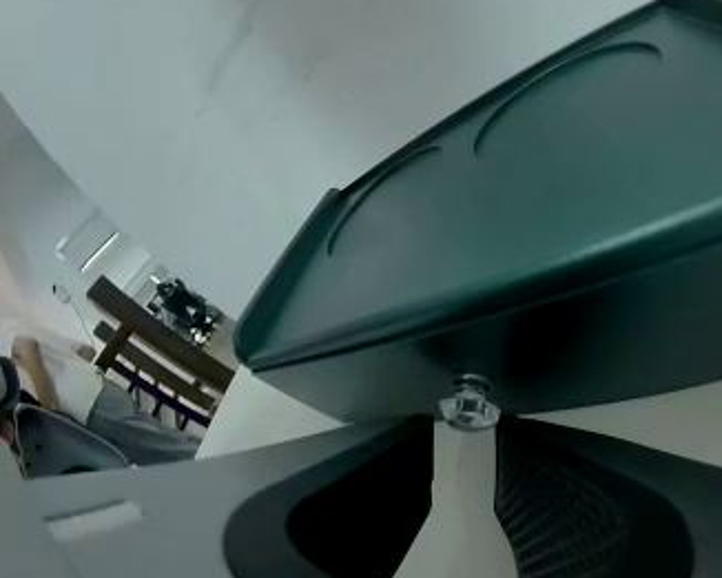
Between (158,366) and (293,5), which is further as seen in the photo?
(158,366)

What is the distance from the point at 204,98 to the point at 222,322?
17.591ft

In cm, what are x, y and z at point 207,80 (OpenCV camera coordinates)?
(-24.1, -29.2, 44.4)

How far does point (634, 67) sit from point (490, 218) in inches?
3.53

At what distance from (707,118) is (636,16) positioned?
84 mm

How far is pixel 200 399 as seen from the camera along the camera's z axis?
9.923 feet

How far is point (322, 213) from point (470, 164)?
0.12 meters

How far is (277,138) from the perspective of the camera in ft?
1.56

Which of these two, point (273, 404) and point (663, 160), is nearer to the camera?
point (663, 160)

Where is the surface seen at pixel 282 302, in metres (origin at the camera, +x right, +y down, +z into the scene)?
(-0.042, 0.007, 0.186)

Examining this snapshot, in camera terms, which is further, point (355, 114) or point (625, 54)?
point (355, 114)

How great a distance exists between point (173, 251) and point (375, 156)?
0.66 meters

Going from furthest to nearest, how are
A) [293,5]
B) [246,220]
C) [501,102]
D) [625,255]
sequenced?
[246,220] > [293,5] > [501,102] > [625,255]

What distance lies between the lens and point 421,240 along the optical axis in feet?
0.42

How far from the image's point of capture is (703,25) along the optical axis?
0.06 m

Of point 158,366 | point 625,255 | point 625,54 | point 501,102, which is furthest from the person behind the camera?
point 158,366

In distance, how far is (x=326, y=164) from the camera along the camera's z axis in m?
0.48

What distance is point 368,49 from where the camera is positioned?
1.094 feet

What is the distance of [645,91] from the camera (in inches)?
3.04

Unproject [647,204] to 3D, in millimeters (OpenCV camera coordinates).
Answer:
(72, -21, 63)

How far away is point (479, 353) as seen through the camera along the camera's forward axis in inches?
4.28

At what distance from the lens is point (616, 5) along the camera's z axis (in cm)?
18.9

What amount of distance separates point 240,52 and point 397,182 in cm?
38.1
